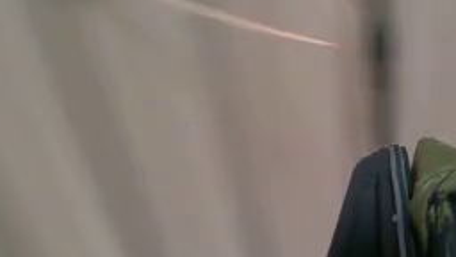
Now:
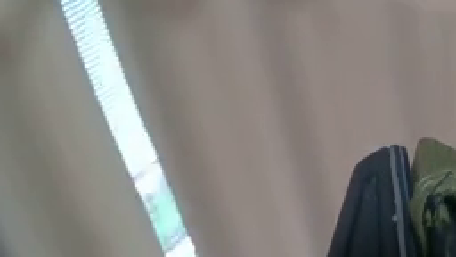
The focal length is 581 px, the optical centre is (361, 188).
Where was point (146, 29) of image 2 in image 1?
out of view
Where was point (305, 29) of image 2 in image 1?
[98, 36]
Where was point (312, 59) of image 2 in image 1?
[110, 68]
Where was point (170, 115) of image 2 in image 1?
out of view
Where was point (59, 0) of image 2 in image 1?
out of view
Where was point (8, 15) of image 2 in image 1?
out of view
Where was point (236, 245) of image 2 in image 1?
out of view
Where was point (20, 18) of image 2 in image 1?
out of view
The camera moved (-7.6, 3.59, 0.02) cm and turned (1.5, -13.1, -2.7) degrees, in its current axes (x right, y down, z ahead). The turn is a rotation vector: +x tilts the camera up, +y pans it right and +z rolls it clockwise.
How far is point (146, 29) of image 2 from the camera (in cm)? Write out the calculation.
Match in image 1: out of view, so can't triangulate
Estimated depth ≈ 76.0 cm
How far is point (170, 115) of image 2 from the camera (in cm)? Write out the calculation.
Match in image 1: out of view, so can't triangulate
Estimated depth ≈ 82.4 cm
